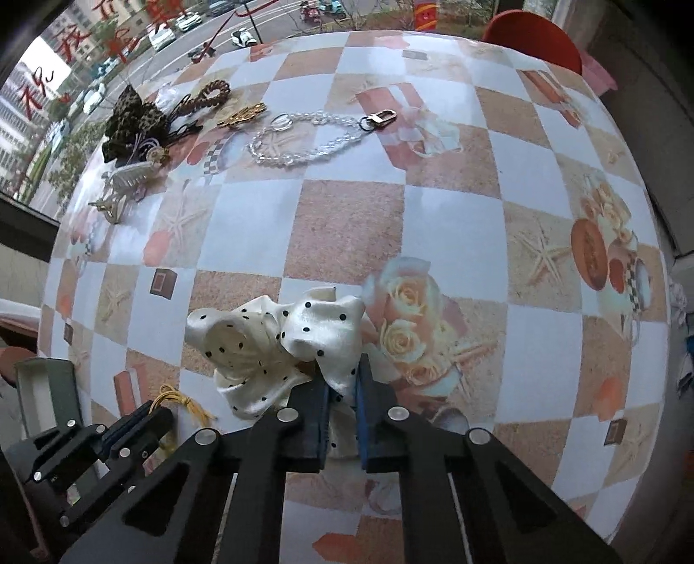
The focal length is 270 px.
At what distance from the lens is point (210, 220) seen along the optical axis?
0.541ft

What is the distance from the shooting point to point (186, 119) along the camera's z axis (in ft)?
0.67

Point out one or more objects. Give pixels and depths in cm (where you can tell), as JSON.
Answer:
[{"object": "red chair", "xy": [533, 39]}, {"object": "cream polka-dot scrunchie", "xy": [277, 342], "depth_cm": 11.1}]

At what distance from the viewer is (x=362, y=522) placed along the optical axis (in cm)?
11.4

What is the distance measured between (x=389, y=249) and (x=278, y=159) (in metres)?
0.10

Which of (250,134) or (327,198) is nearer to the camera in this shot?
(327,198)

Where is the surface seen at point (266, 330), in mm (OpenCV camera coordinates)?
(-31, 14, 111)

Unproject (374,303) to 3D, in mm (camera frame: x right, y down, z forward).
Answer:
(18, 4, 138)

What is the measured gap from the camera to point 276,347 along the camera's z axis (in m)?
0.11

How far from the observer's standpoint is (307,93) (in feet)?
0.59

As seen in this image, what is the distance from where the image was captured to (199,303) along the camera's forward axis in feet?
0.50

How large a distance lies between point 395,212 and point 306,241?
0.05 metres

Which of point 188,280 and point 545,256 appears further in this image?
point 188,280

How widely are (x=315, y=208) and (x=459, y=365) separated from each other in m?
0.12

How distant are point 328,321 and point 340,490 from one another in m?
0.10

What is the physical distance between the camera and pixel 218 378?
0.12m

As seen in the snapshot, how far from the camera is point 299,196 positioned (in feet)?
0.52

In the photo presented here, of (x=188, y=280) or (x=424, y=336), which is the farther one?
(x=188, y=280)
